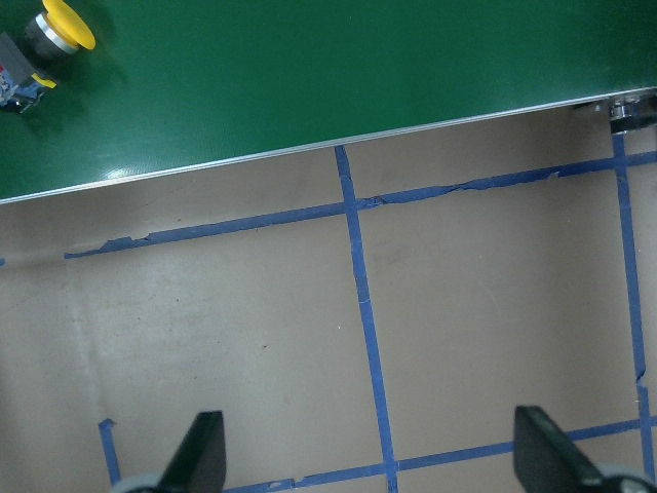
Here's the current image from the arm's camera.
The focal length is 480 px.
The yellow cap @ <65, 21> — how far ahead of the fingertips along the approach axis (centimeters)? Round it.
about 17 cm
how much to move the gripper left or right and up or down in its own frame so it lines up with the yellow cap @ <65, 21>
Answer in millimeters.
186 mm to the left, 187 mm up
